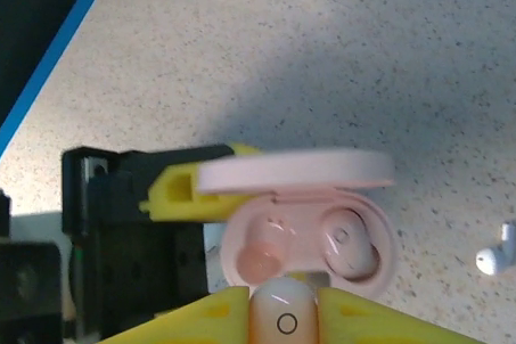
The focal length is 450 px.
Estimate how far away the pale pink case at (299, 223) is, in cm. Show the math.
True span ≈ 5.5 cm
Edge pixels: (227, 223), (391, 223)
Span in pixels = 391 - 227 = 164 px
Depth = focal length · true span / span in pixels = 450 · 5.5 / 164 = 15.1 cm
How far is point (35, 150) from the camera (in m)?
0.55
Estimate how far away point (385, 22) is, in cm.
36.1
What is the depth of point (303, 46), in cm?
39.6
